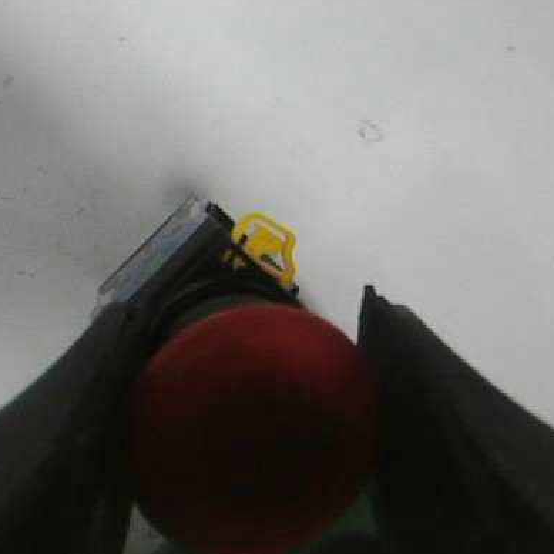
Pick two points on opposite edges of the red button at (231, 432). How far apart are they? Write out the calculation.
True size ≈ 3.6 cm
Endpoints: (131, 432), (375, 432)
Size in the image = 375 - 131 = 244 px
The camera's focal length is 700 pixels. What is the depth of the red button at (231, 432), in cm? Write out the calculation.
Depth = focal length * true size / size in the image = 700 * 3.6 / 244 = 10.3 cm
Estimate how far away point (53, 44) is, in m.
0.17
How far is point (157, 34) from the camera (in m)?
0.18
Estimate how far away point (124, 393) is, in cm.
10.5
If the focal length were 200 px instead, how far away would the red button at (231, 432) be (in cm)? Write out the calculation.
Depth = focal length * true size / size in the image = 200 * 3.6 / 244 = 3.0 cm
